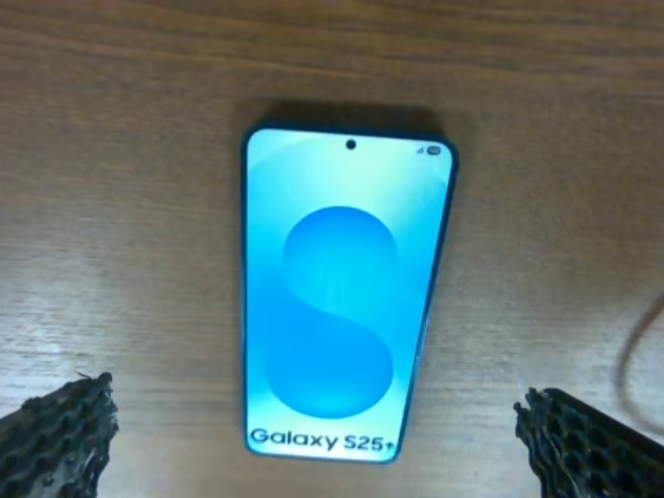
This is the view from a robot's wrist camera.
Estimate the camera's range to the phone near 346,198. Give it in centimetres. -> 16.5
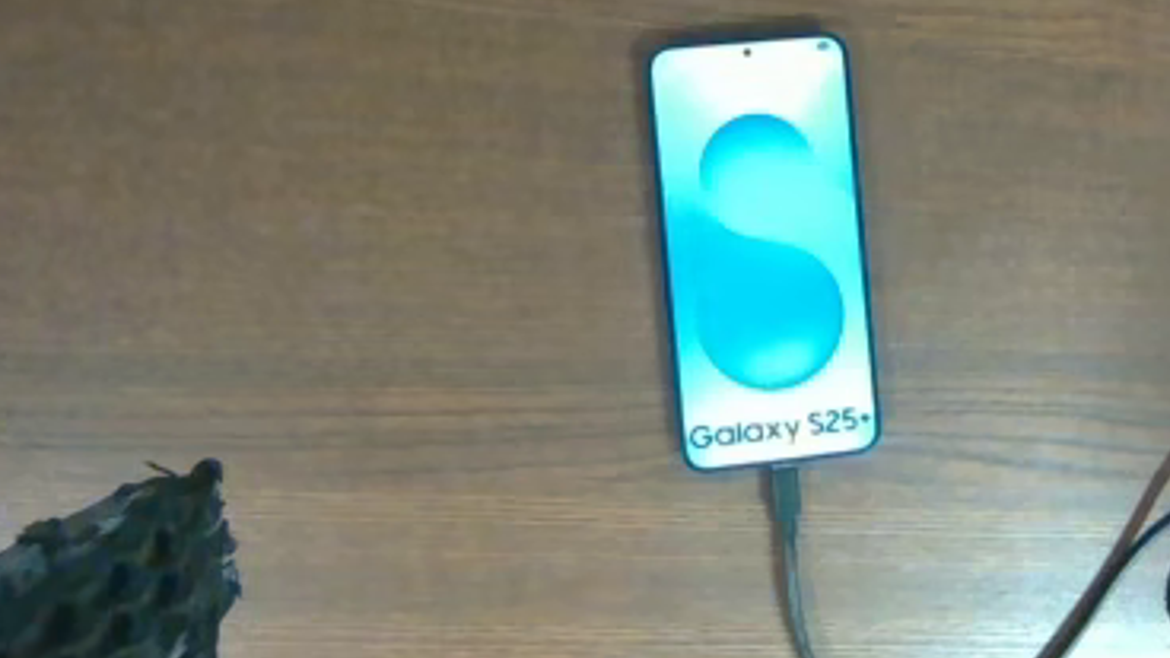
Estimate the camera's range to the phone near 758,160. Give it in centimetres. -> 38.5
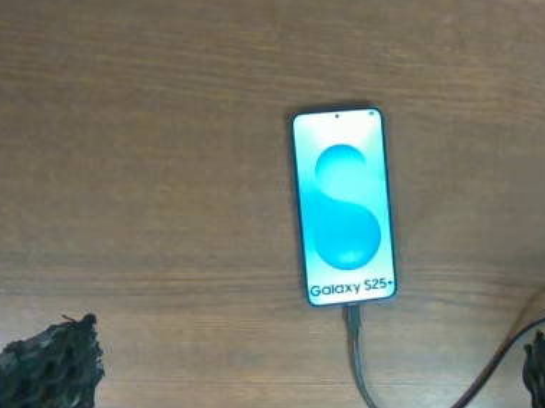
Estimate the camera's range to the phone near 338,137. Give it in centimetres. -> 38.1
